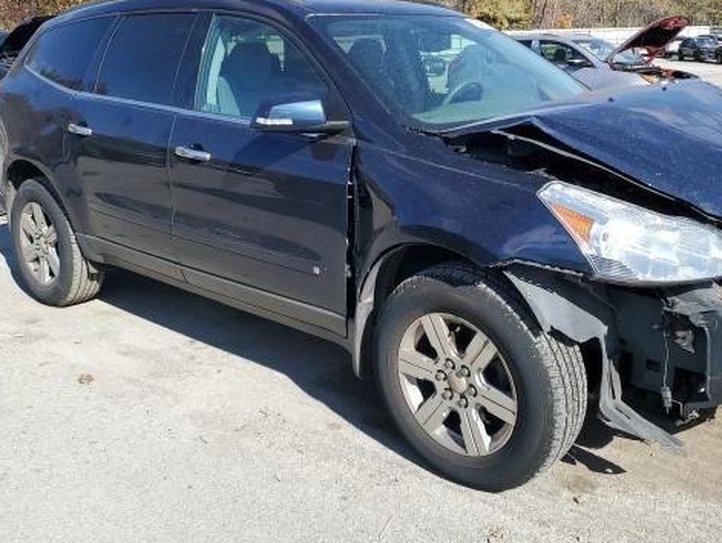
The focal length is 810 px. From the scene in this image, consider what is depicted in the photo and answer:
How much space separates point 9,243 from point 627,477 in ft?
18.8

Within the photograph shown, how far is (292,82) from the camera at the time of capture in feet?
11.9

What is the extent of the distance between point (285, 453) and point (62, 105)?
2.62 m

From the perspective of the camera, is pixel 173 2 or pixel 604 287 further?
pixel 173 2

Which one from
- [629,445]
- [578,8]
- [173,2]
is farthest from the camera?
[578,8]

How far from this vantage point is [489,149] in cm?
305

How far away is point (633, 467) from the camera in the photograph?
3.31 metres

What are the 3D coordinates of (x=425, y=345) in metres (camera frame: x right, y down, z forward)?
(0.26, 0.30, 3.25)

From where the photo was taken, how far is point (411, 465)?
11.1 ft

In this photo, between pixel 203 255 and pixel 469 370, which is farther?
pixel 203 255

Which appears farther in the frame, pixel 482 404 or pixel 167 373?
pixel 167 373

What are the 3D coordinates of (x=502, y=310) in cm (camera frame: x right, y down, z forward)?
(50, 14, 285)

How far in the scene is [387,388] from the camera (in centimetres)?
335

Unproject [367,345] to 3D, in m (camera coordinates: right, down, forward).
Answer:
(0.03, 0.31, 3.47)

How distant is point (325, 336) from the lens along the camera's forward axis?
3.68 meters

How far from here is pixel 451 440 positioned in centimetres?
321

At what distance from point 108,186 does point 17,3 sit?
2578 cm

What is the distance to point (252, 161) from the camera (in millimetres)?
3641

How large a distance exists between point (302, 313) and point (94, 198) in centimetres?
171

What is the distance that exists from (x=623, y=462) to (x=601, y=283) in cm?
94

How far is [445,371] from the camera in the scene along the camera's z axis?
10.2 feet

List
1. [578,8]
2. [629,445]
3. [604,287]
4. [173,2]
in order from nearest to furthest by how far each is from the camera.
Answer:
[604,287]
[629,445]
[173,2]
[578,8]

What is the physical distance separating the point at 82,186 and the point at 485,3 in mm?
39910
